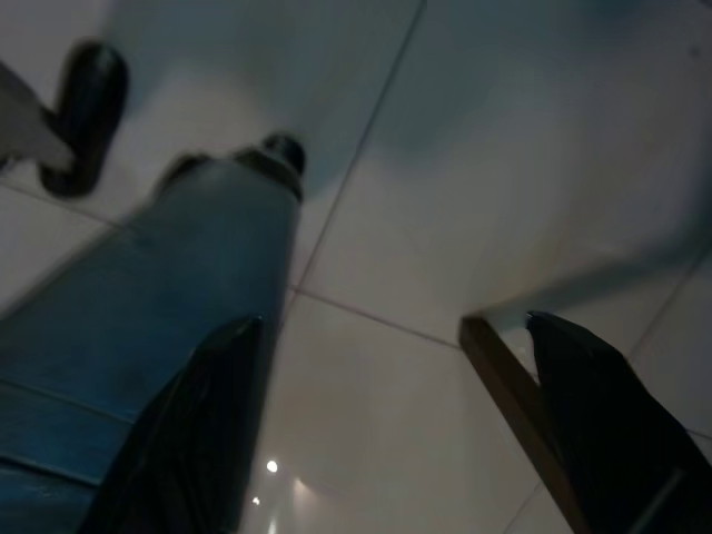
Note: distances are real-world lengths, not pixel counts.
From point (69, 82) to point (65, 199) it is 5.6 in.
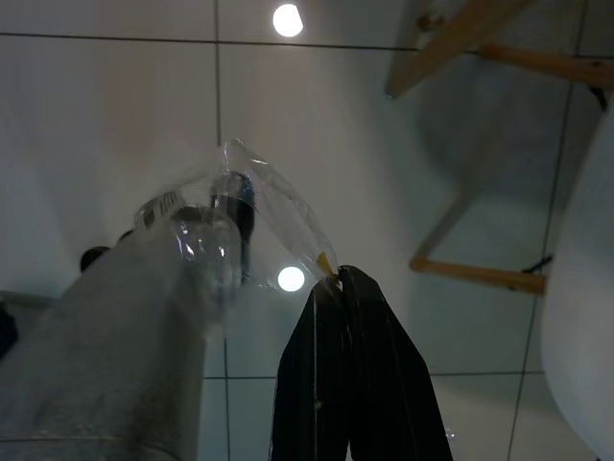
From point (206, 51) to point (377, 290) it is 24.8 in.
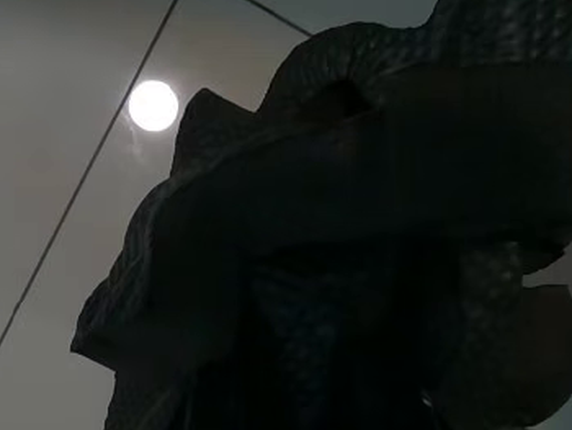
From point (476, 425) to point (306, 215) it is 1.9 in.
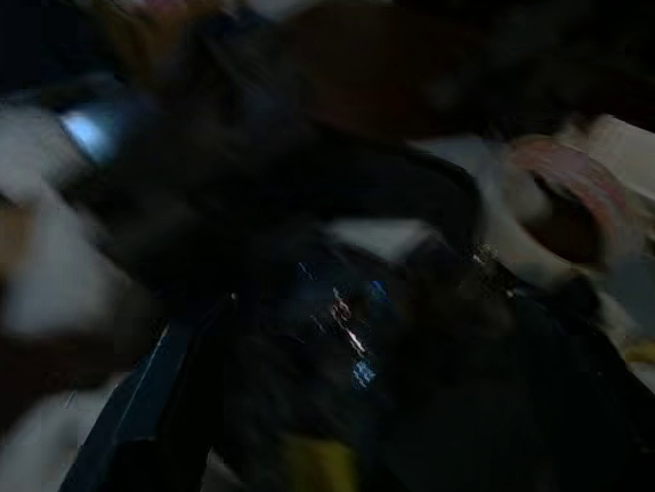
From point (225, 312) to point (600, 222) it is 8.8 in.
